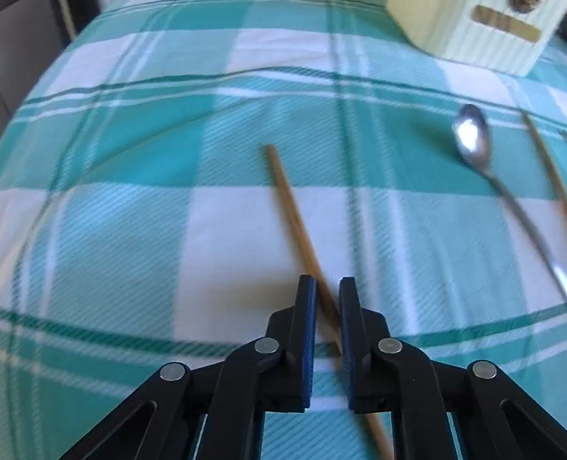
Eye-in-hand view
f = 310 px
Say which is more distant from the camera: the point at (297, 436) or the point at (529, 246).
=> the point at (529, 246)
Can you tell if the point at (298, 199) is more than 80 mm away from the camera? (yes/no)
=> yes
Using depth, how far is the point at (303, 330) from the point at (297, 436)?
=> roughly 52 mm
The point at (216, 372) is how far from the camera?
=> roughly 78 mm
Relative to the camera, is the point at (390, 99) nearer than the point at (195, 247)? (yes/no)
=> no
Camera-to-point at (303, 330) range?
=> roughly 89 mm
Distance between the point at (390, 99) and the point at (529, 246) please
=> roughly 133 mm
Quick check: how far is the point at (195, 247) from the point at (216, 372)?
=> roughly 67 mm
